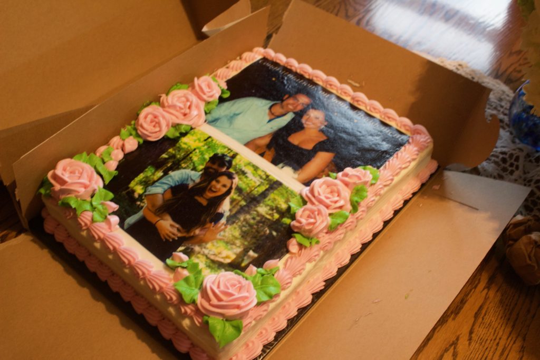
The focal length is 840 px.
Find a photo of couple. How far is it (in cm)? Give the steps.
Location: (301, 124)
Edges: (224, 100), (392, 154)
Size in the image = √((392 - 224)² + (154 - 100)²) = 176 px
Physical size ≈ 20.0 cm
Depth = focal length × physical size / size in the image = 840 × 20.0 / 176 = 95.5 cm
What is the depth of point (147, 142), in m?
0.933
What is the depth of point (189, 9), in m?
1.078
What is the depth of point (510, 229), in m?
0.931
